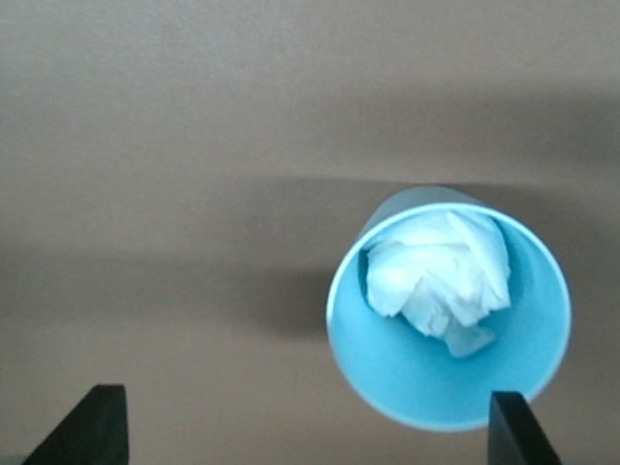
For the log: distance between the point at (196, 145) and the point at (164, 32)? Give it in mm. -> approximately 49mm
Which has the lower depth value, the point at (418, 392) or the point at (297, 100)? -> the point at (418, 392)
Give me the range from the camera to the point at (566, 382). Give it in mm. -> approximately 287mm
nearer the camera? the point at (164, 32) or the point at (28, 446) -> the point at (164, 32)
